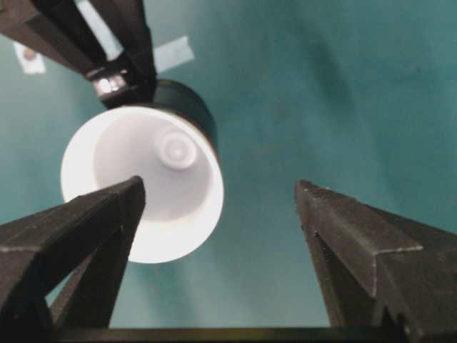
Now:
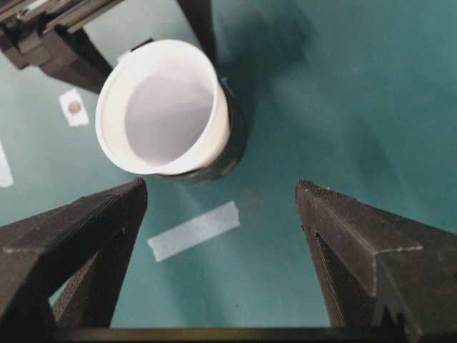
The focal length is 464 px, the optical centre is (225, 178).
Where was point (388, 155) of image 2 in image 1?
[334, 131]
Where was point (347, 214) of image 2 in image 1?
on the gripper
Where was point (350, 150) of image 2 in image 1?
[301, 124]
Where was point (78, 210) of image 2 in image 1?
on the gripper
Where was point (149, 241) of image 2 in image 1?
hidden
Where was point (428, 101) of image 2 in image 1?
[375, 84]
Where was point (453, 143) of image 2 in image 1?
[393, 125]
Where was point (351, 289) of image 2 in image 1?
on the gripper
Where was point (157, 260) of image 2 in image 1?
hidden
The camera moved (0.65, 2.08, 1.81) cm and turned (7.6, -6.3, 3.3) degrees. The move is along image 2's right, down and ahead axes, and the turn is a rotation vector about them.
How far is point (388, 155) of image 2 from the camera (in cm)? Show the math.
Match in image 1: (334, 131)
Lens distortion: small
Corrected for the turn = (334, 131) rotated by (-7.6, 6.3, -3.3) degrees = (388, 184)
Shift in y = 184 − 155 = 29 px
Pixels from centre = 184 − 178 = 6 px
Depth = (focal length × move down − pixels from centre × move ahead) / shift = (464 × 2.08 − 6 × 1.81) / 29 = (965.12 − 10.86) / 29 = 954.26 / 29 = 32.9 cm
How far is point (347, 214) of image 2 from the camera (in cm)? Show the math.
Match in image 1: it moves with the camera, so can't triangulate
Estimated depth ≈ 11.3 cm
